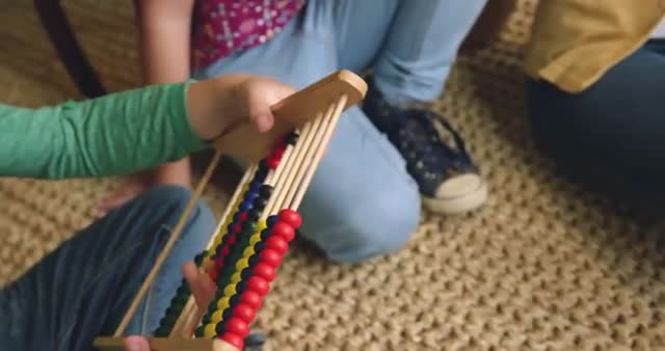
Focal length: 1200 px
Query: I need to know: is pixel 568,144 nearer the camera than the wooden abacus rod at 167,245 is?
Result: no
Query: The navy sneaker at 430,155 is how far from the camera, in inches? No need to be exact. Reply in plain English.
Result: Looking through the camera, the navy sneaker at 430,155 is about 55 in away.
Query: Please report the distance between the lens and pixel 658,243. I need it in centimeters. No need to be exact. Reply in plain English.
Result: The depth of pixel 658,243 is 135 cm.
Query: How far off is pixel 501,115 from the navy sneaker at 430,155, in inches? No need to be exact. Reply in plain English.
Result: As the crow flies, the navy sneaker at 430,155 to pixel 501,115 is 6 in.
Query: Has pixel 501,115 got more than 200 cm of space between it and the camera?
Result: no
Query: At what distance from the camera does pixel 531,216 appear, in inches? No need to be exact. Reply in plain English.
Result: Pixel 531,216 has a depth from the camera of 55 in.
